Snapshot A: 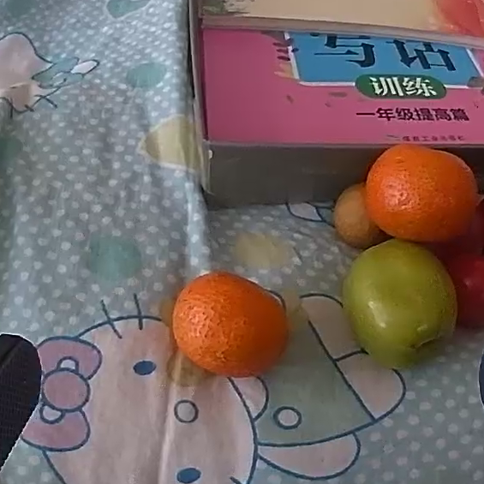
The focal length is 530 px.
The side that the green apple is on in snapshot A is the right.
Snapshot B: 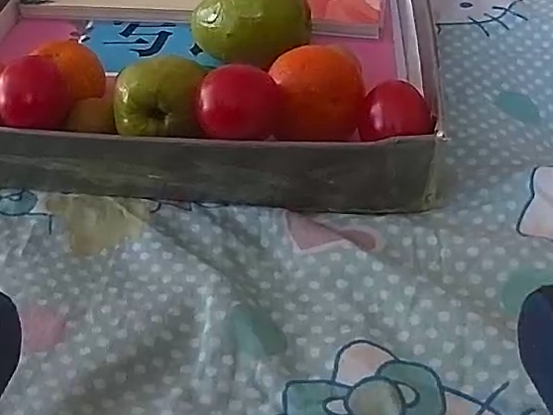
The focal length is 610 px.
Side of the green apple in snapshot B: left.
